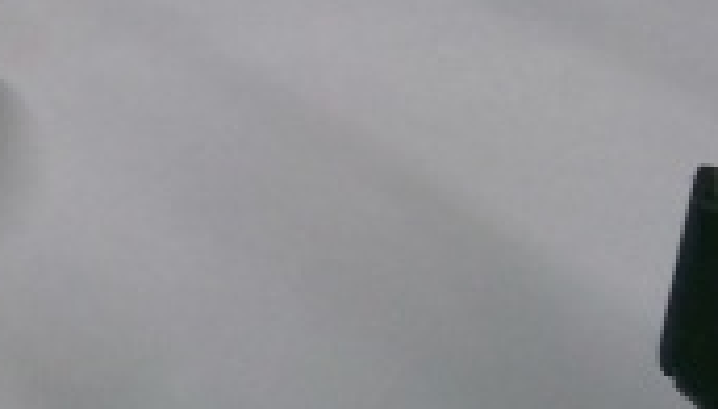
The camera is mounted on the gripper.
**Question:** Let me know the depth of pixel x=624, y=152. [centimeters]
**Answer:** It's 20.8 centimeters away.

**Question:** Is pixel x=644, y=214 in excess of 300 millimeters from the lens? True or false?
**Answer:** false

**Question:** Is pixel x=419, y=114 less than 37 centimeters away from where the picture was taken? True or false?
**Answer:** true

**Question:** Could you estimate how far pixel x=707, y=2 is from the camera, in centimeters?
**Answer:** I'd estimate 23.6 centimeters.

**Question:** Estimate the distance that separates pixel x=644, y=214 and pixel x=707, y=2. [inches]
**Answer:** About 2.7 inches, straight-line.

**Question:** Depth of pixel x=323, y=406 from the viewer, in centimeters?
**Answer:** 16.8 centimeters.

